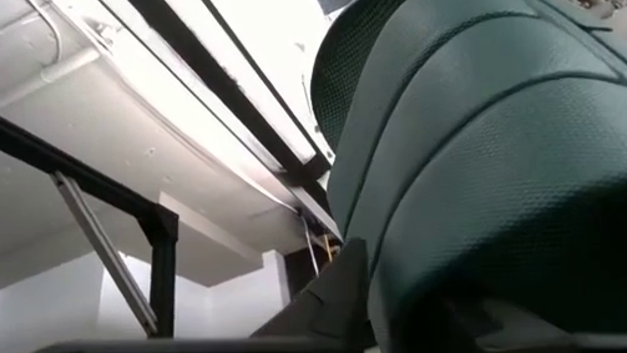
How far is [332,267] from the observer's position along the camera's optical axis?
8.4cm

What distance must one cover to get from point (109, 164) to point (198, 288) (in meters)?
1.80

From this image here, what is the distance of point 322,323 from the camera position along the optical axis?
61 mm

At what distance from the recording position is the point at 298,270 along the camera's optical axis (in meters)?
3.92

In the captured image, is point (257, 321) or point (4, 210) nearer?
point (4, 210)

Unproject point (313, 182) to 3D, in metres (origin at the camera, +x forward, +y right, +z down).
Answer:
(1.615, 0.004, 0.025)

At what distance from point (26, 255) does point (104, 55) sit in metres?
2.00

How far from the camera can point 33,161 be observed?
0.61 meters

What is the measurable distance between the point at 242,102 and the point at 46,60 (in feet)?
3.81

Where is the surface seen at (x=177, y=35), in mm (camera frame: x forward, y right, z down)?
(968, -311, -325)

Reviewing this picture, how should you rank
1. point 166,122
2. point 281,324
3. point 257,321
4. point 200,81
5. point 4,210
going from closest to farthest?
point 281,324, point 200,81, point 166,122, point 4,210, point 257,321

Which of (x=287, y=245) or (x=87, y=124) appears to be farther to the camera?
(x=287, y=245)

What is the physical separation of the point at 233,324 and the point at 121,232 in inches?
54.31

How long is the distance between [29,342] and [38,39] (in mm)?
2088

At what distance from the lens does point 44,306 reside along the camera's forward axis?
9.668ft

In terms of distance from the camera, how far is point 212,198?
3.02 m

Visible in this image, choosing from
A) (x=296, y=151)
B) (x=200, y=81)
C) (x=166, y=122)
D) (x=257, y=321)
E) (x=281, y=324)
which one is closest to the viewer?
(x=281, y=324)

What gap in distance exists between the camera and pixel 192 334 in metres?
3.52

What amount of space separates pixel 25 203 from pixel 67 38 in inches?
55.43

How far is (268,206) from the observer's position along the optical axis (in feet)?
10.78

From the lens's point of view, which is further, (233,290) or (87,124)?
(233,290)

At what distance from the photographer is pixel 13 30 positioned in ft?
5.62

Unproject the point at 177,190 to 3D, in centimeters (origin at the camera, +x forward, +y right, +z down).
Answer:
(283.0, -91.4, 9.5)
